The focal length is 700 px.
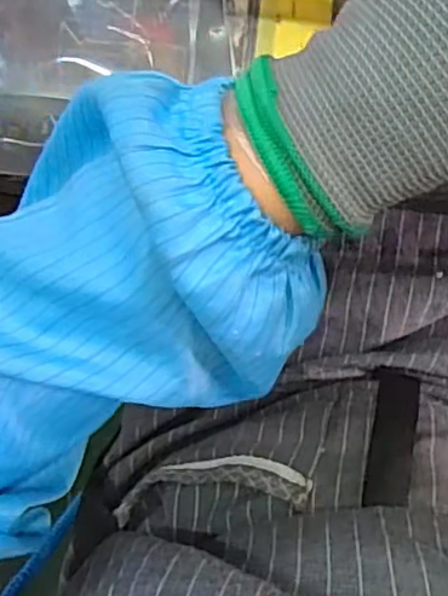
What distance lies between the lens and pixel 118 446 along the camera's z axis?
46.4 cm

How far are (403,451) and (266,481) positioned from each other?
72 mm

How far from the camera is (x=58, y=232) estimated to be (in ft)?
0.726

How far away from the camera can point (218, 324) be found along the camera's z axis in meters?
0.202

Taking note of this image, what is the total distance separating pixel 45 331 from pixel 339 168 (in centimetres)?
10.8

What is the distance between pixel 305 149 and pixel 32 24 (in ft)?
0.683

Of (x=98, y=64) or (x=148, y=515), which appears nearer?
(x=98, y=64)

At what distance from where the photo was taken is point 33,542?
29.4 cm

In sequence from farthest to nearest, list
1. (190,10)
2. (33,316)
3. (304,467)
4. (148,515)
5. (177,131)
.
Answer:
1. (148,515)
2. (304,467)
3. (190,10)
4. (33,316)
5. (177,131)

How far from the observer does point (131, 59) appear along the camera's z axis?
12.83 inches

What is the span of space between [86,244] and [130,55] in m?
0.146

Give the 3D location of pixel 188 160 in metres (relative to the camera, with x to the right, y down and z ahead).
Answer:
(-0.010, -0.038, 0.194)

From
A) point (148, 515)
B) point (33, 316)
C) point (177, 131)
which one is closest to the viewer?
point (177, 131)

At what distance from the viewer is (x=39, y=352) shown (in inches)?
8.91

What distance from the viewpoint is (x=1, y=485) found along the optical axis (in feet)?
0.906

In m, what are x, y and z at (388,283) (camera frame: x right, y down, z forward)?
(0.102, -0.009, 0.428)

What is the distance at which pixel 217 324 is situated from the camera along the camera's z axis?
20.3 cm

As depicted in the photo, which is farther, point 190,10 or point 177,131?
point 190,10

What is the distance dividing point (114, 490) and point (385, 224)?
24.0 cm

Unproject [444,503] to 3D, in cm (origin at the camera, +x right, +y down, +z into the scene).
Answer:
(10.9, 10.1, 34.4)

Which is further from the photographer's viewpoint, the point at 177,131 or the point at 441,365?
the point at 441,365

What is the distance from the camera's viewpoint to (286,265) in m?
0.211

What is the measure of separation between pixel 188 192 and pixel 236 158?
0.054 feet
